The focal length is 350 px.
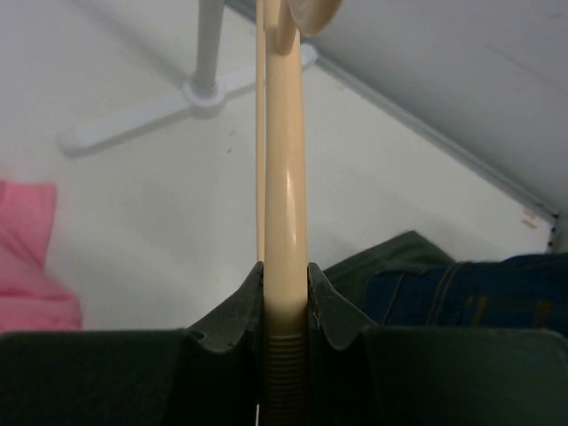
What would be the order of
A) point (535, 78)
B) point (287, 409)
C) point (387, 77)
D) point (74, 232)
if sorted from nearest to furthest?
point (287, 409)
point (74, 232)
point (535, 78)
point (387, 77)

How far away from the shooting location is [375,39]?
532 millimetres

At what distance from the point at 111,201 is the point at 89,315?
0.437ft

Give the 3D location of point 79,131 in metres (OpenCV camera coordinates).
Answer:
(-0.248, -0.099, 0.410)

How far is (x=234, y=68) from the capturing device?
515mm

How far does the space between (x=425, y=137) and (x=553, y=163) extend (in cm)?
21.2

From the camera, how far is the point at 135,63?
1.555 ft

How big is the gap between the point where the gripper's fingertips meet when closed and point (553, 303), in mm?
190

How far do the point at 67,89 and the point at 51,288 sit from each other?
25.2cm

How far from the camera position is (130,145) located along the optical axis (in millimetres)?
445

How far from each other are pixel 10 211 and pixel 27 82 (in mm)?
168

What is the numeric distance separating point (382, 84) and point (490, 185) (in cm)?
25.4

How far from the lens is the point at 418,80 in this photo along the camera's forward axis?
558mm

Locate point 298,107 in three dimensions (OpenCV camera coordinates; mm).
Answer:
(4, -37, 120)

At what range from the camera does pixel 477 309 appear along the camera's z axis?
0.257m

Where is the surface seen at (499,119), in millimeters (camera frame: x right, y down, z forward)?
(336, -153, 550)

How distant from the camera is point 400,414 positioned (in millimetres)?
30

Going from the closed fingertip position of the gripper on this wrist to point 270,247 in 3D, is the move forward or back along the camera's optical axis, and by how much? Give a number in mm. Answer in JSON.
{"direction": "back", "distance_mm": 39}

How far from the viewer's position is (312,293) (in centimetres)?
10.6

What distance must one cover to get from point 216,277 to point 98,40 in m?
0.358

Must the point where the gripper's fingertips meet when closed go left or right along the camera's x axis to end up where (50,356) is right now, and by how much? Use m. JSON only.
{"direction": "left", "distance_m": 0.021}

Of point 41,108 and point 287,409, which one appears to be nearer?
point 287,409

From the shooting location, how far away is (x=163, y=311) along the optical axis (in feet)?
1.337

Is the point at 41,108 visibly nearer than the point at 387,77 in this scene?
Yes

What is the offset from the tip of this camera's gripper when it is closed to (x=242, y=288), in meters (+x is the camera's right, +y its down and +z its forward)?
(-0.013, 0.000, -0.037)

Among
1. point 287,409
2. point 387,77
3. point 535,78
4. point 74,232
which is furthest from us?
point 387,77

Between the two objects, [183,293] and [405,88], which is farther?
[405,88]
